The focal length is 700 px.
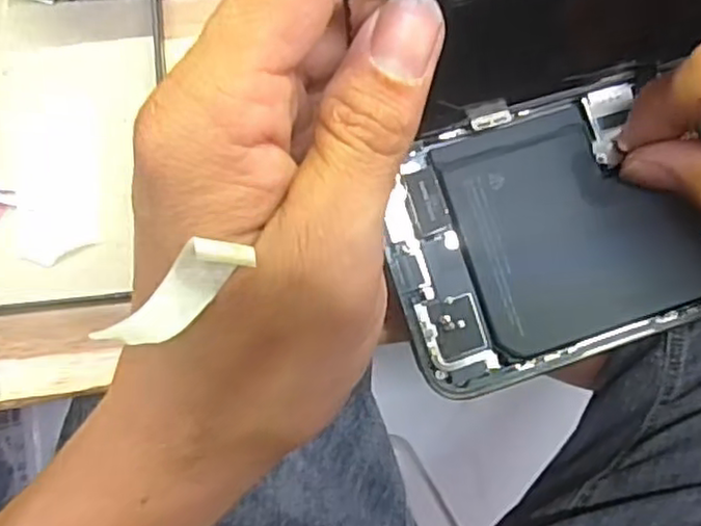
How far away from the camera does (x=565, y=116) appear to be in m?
0.209

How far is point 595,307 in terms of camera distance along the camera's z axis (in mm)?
206

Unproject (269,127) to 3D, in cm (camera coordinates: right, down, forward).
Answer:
(-1.6, -2.8, 13.9)

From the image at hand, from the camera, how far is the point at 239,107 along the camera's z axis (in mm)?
132

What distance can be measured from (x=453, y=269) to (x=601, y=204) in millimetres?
50

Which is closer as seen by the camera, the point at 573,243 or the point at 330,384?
the point at 330,384

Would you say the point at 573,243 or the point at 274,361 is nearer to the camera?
the point at 274,361

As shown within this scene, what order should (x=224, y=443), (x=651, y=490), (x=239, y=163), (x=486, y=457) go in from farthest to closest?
(x=486, y=457)
(x=651, y=490)
(x=224, y=443)
(x=239, y=163)

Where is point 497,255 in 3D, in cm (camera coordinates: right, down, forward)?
(4.4, -0.3, 20.5)

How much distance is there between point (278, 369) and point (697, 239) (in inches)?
5.40

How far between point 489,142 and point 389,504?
253 millimetres

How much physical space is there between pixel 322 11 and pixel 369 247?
1.91 inches

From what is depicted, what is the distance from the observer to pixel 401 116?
0.149m

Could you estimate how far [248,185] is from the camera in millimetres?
138

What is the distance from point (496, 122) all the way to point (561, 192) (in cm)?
2.9

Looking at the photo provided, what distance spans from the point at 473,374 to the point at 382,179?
0.269 feet

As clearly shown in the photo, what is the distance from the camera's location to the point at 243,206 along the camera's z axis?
13.7cm

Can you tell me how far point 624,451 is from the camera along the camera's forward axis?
1.514 feet

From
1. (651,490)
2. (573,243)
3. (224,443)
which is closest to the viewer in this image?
(224,443)

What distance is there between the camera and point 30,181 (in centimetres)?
20.9

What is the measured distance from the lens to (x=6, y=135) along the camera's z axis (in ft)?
0.692

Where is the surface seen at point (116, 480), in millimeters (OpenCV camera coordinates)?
(-53, 49, 168)
